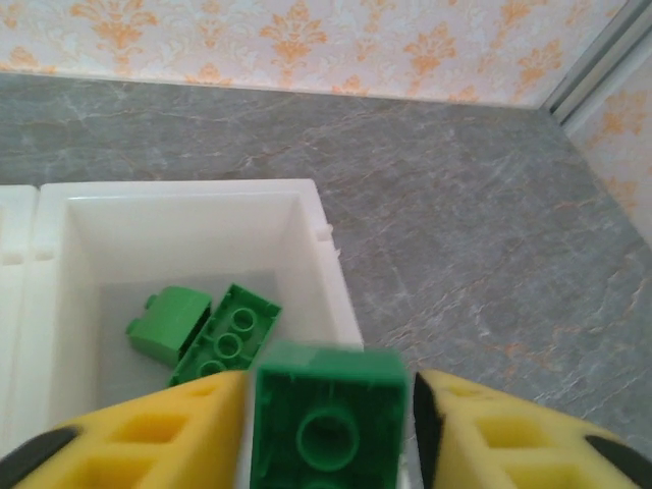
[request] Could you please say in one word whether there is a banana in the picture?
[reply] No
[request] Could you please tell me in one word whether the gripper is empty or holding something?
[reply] Holding
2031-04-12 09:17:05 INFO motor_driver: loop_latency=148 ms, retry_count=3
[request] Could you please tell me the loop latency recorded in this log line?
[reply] The recorded loop latency is 148 ms.
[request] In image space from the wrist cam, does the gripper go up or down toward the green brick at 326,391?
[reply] up
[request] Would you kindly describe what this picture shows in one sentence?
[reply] A gripper with yellow fingers holds a green toy brick near a white bin containing two more green bricks, on a grey marbled surface beside a wall with an orange floral pattern.
